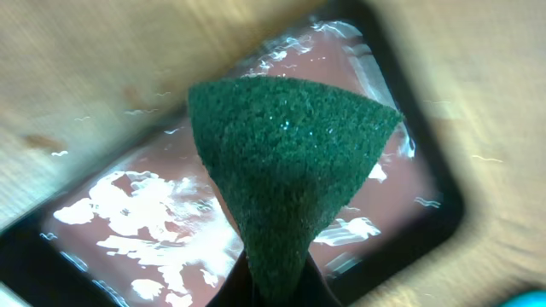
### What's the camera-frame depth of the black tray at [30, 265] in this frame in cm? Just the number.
18.2

